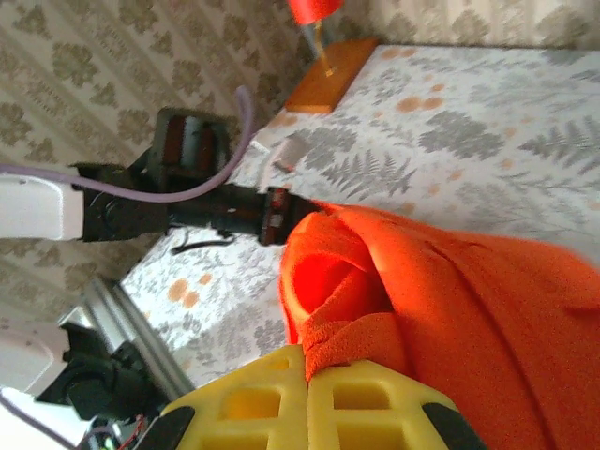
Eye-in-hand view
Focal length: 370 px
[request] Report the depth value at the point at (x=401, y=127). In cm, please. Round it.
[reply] 59 cm.
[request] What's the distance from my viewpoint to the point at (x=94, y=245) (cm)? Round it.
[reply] Roughly 70 cm from the viewpoint.
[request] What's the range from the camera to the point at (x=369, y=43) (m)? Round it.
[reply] Roughly 0.76 m.
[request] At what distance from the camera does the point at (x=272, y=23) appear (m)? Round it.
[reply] It's 0.79 m away.
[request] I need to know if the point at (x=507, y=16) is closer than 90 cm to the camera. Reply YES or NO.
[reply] YES
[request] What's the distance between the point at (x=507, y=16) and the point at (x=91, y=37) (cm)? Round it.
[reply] Somewhere around 67 cm.
